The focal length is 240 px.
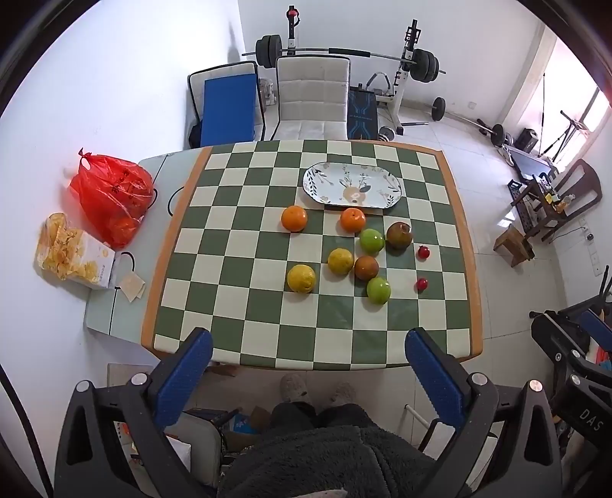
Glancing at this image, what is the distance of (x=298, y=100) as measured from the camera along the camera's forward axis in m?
1.110

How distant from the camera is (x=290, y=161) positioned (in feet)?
2.227

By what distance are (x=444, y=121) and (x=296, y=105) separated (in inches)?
76.91

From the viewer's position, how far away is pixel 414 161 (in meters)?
0.685

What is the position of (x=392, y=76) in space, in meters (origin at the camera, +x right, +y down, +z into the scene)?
(0.837, -1.814, 1.677)

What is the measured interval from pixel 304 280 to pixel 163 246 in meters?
0.419

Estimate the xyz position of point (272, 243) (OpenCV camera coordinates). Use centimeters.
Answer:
(-8.6, -4.0, 57.0)

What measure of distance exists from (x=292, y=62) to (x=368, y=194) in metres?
0.934

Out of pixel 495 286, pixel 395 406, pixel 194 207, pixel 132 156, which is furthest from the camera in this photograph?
pixel 495 286

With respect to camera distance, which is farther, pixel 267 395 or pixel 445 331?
pixel 267 395

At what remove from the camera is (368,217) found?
59.6 cm

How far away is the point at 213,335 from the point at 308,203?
41.1 cm

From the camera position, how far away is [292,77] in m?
0.983

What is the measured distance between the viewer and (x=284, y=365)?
0.460 m

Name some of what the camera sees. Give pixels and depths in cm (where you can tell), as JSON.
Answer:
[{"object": "chips box", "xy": [76, 253]}, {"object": "empty oval floral plate", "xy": [386, 194], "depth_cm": 61.7}, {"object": "red plastic bag", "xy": [110, 195], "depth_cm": 47.4}, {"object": "white chair", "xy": [311, 100], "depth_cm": 110.2}, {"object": "green-and-cream checkered table", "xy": [244, 337], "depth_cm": 48.2}]

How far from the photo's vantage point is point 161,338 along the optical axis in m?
0.475

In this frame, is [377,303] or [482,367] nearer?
[377,303]

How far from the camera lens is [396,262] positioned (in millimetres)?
547
